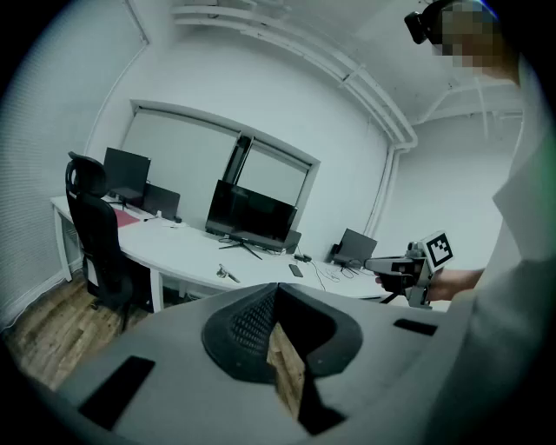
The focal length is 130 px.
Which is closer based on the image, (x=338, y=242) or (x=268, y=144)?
(x=268, y=144)

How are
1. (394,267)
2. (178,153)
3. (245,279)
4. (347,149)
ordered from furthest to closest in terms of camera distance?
(347,149), (178,153), (245,279), (394,267)

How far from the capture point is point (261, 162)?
1.297m

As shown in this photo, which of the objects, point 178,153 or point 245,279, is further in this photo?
point 178,153

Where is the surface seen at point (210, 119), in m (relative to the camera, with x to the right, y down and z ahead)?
(-0.640, -0.983, 1.008)

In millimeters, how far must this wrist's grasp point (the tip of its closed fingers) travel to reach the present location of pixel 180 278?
664

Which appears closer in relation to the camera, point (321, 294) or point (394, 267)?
point (321, 294)

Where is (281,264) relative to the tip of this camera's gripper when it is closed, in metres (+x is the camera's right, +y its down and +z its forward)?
(0.034, 0.299, 0.906)

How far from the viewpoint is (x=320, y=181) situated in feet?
4.304

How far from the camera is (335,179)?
1.370 m

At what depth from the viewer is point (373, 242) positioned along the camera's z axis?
1391 mm

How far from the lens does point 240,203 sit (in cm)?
89.9

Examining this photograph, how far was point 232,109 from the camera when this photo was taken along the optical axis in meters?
0.945

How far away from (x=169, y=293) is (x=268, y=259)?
3.621 ft

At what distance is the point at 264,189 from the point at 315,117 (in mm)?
973

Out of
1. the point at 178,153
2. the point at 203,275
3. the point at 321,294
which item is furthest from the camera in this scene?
the point at 178,153

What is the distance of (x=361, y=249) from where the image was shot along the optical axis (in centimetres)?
138.3

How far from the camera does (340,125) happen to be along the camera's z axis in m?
1.266

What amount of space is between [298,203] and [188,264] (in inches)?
46.98

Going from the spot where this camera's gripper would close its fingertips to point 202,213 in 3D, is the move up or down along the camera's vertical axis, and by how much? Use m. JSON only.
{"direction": "up", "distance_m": 0.124}

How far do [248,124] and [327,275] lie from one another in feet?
5.022

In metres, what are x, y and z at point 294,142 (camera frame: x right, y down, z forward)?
(0.177, -0.763, 1.158)

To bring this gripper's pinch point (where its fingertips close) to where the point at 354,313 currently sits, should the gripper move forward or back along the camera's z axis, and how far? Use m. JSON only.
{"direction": "back", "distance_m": 0.054}

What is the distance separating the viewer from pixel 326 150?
4.166ft

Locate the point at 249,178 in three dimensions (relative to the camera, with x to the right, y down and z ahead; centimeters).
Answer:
(-27.7, -43.2, 130.1)

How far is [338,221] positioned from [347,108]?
1466 mm

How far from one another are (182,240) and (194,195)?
0.539 metres
